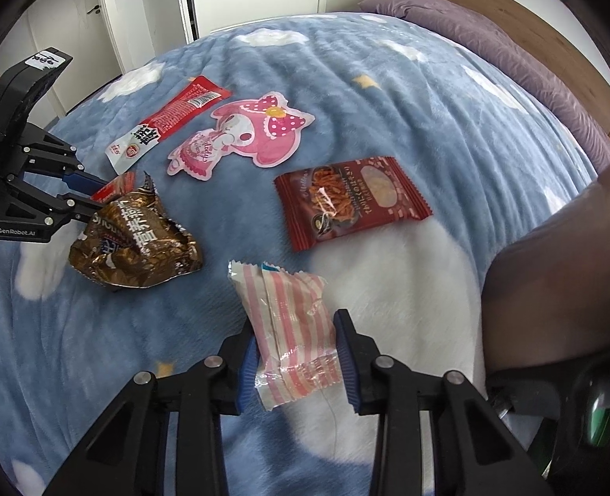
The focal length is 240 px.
Q: If I drew a straight line from the striped packet seen at (291, 328) to the spot at pixel (427, 366), how long would it be, in cm? Number only.
A: 7.4
Q: Determine whether the spot at pixel (344, 202) is located at a distance greater than 30 cm from the camera. (Y/N)
A: N.
Q: Which has more distance from the camera: the spot at pixel (427, 366) or the spot at pixel (306, 47)?
A: spot at pixel (306, 47)
Q: Compute the norm of the vector from the spot at pixel (425, 222) to the spot at pixel (289, 438). (Unit: cm) Number only.
A: 14.3
